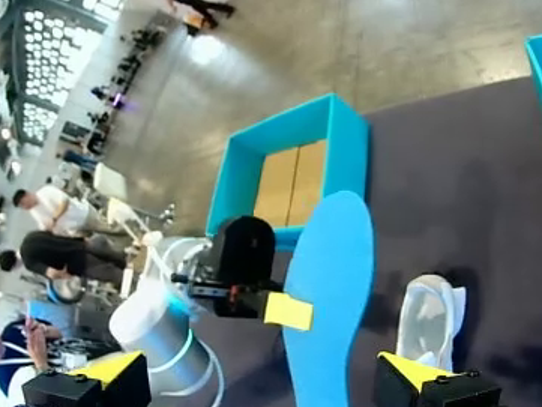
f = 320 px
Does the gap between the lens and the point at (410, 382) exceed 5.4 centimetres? yep
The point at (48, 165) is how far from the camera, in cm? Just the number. 556.4
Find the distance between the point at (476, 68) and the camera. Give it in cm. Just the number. 131.9
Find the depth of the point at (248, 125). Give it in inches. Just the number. 109.2
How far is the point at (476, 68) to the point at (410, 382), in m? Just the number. 1.812
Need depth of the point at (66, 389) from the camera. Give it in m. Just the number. 0.058
